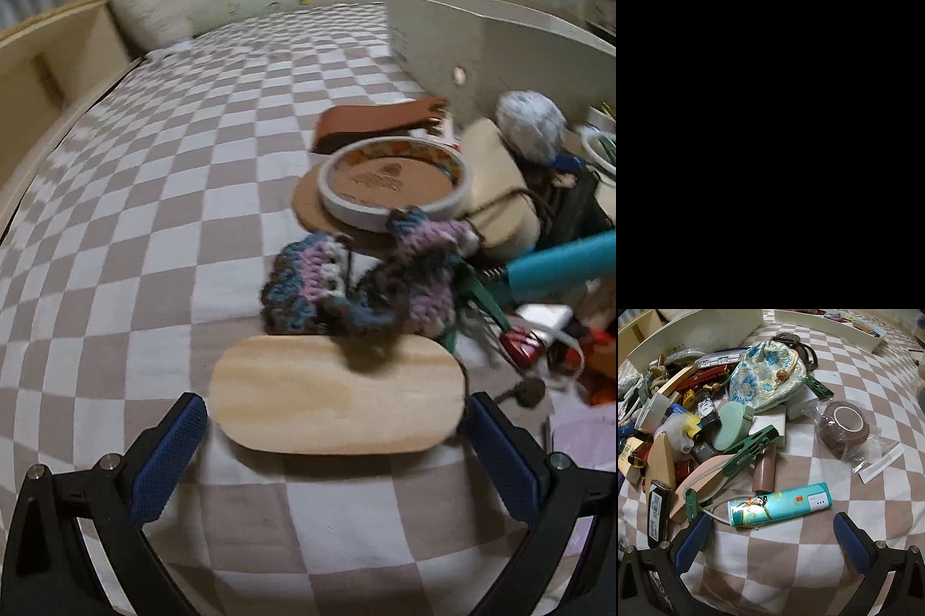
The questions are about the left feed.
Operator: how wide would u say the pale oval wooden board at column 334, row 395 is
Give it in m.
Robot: 0.038 m
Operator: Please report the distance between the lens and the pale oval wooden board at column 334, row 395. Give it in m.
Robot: 0.094 m
